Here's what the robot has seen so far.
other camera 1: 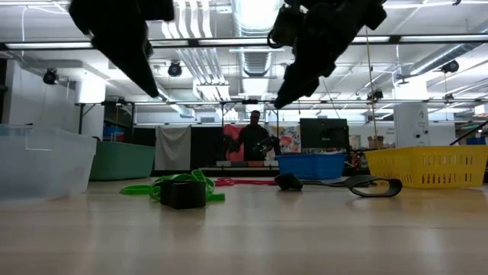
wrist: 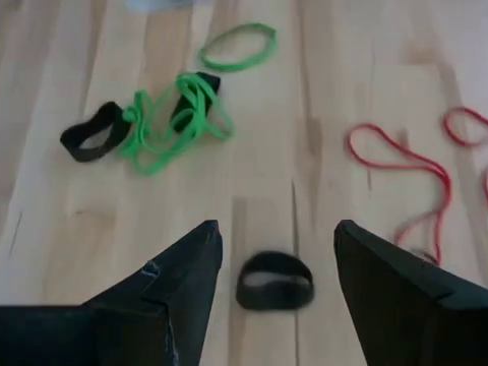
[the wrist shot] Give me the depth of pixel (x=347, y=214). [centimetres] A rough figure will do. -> 23 centimeters
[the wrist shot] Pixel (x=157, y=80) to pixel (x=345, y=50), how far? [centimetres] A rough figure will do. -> 16 centimeters
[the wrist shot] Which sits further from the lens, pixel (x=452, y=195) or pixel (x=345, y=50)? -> Pixel (x=345, y=50)
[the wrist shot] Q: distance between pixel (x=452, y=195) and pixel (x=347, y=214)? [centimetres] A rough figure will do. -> 8 centimeters
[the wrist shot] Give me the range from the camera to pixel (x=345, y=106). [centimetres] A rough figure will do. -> 26 centimeters
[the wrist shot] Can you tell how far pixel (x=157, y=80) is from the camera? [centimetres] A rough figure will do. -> 29 centimeters
